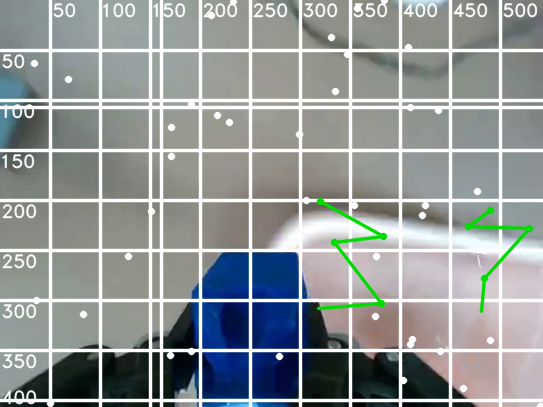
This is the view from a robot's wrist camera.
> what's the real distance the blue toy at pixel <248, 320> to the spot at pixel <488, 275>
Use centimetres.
43.3 cm
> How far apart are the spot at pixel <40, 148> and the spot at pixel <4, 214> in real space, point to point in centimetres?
9.8 cm
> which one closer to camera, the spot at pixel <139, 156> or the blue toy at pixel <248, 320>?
The blue toy at pixel <248, 320>
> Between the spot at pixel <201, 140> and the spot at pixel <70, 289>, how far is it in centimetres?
26.4 cm
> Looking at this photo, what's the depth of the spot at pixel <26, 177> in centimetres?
40.3 cm
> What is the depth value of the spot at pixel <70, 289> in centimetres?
43.2 cm
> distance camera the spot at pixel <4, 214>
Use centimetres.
41.0 cm
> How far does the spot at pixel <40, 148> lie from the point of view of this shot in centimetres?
39.7 cm
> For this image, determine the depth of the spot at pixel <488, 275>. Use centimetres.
43.8 cm
